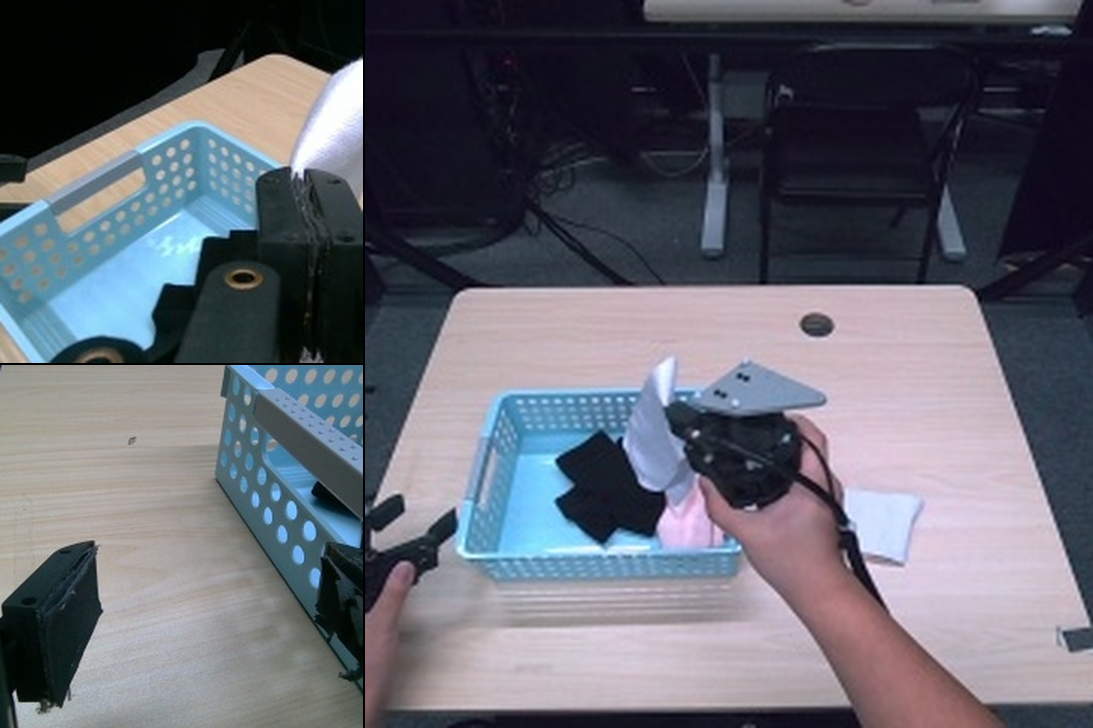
Let me know the depth of the basket at x=26, y=283. [centimetres]
Answer:
~35.6 cm
Is it pixel x=199, y=193 or pixel x=325, y=16 that's closer to the camera?
Answer:
pixel x=199, y=193
Depth to pixel x=60, y=325, please. [centimetres]
Answer:
~36.2 cm
Estimate depth: pixel x=178, y=244. [centimetres]
Answer:
~40.7 cm
What's the length of the vector from the basket at x=26, y=283 to pixel x=199, y=193 (centimetres)?
Answer:
~16.6 cm
How far is it from pixel x=178, y=244 over to pixel x=325, y=16 (centimetres)?
Answer:
~145.3 cm
Which is closer to where the photo was taken from, pixel x=228, y=138 or pixel x=267, y=209?
Answer:
pixel x=267, y=209
